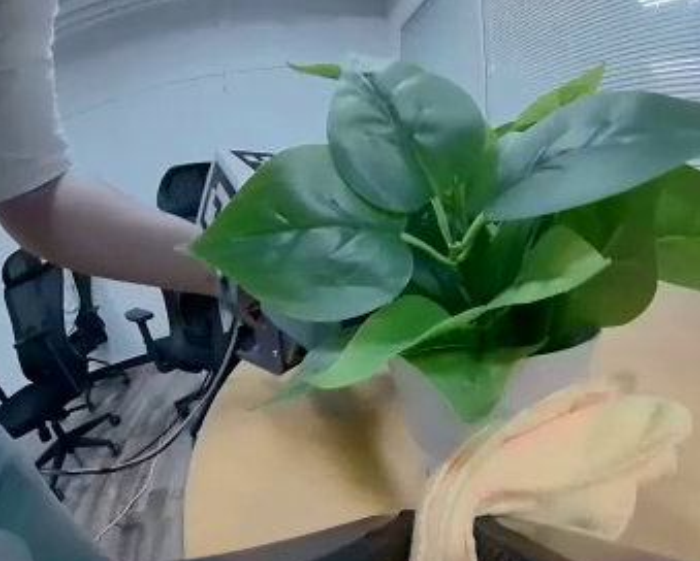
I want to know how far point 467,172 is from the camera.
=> I'd say 11.5 cm.
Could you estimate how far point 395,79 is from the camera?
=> The depth is 11.4 cm.
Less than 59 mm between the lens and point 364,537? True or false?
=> false
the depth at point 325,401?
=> Estimated at 25.7 cm.
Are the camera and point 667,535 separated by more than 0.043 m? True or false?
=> true
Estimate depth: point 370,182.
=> Roughly 11.5 cm from the viewpoint.
